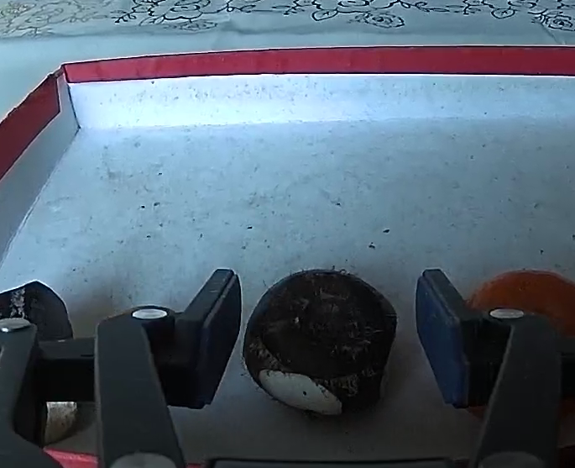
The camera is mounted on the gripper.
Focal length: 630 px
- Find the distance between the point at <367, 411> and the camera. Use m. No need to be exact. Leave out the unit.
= 0.16
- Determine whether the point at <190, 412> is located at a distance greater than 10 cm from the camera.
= yes
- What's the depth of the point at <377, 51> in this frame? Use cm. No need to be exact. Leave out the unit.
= 26
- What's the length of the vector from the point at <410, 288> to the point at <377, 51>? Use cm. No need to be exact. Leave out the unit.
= 11
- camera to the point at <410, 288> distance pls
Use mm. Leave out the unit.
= 199
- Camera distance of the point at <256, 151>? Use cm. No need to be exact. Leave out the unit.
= 26
